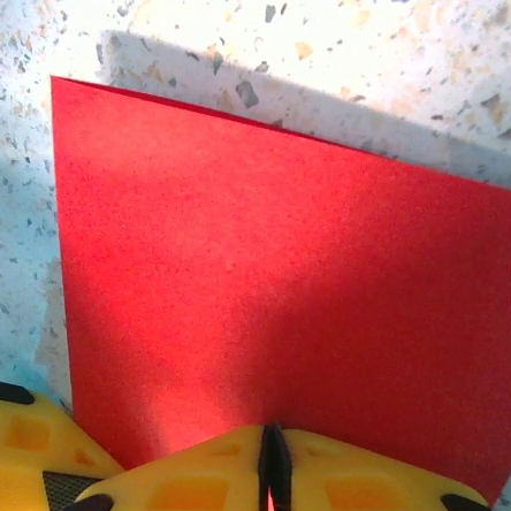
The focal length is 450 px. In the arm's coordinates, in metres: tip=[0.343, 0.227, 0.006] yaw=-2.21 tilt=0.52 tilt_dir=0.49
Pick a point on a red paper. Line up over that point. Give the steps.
Red paper: pixel (336, 276)
Going straight down, the gripper lands at: (275, 448)
Offset right in the picture ≈ 0.014 m
Offset up in the picture ≈ 0.039 m
Picture right, in the arm's axes = (cos(yaw), sin(yaw)) = (cos(-2.21), sin(-2.21)) = (-0.597, -0.803)
Picture up, in the arm's axes = (-sin(yaw), cos(yaw)) = (0.803, -0.597)
Move = offset right · picture right + offset up · picture up = 0.014 · (-0.597, -0.803) + 0.039 · (0.803, -0.597) = (0.023, -0.035) m
New position = tip + move = (0.343, 0.227) + (0.023, -0.035) = (0.366, 0.192) m
Length of the move = √(0.023² + (-0.035)²) = 0.042 m
Lined up to begin with (within 0.02 m)? 0.042 ≥ 0.02, so no
